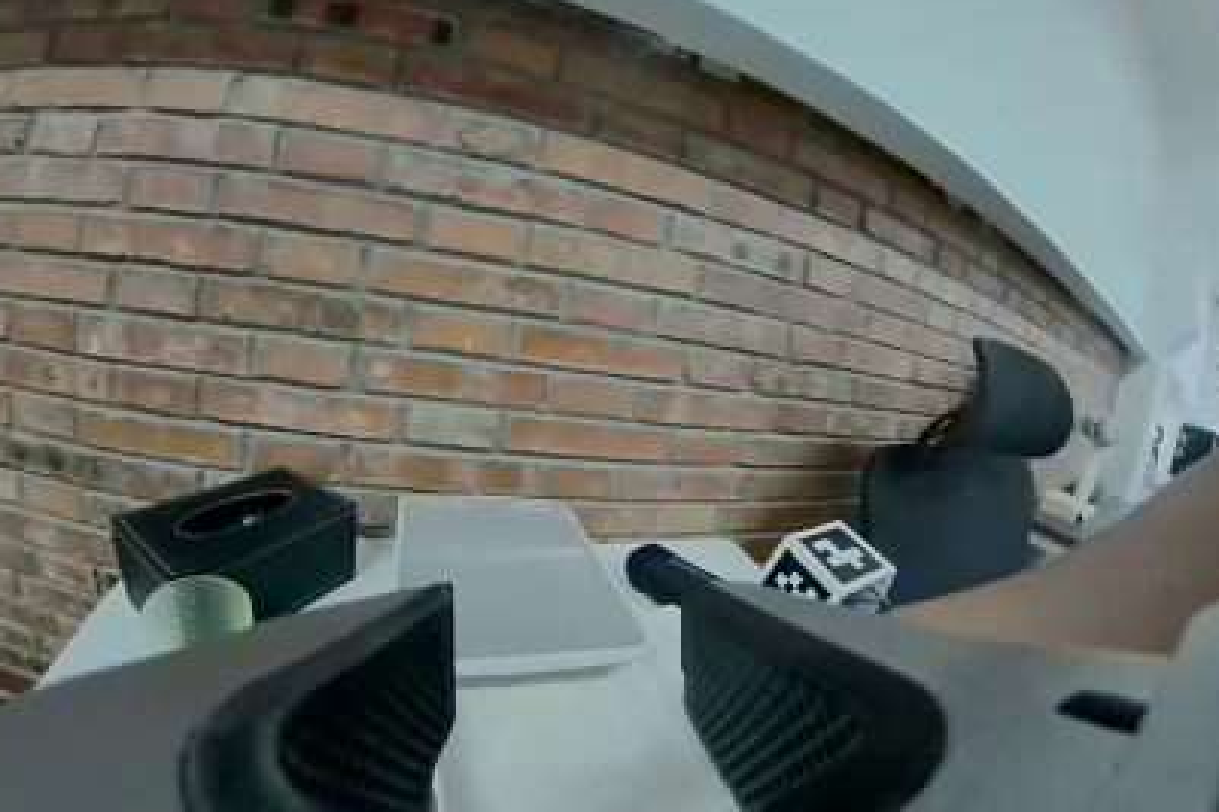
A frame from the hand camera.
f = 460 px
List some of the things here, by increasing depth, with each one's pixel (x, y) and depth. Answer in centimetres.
- green cup: [180, 612], 24.2 cm
- black and white cube: [828, 561], 29.1 cm
- black tissue box: [287, 539], 35.3 cm
- clear plastic container: [530, 594], 37.0 cm

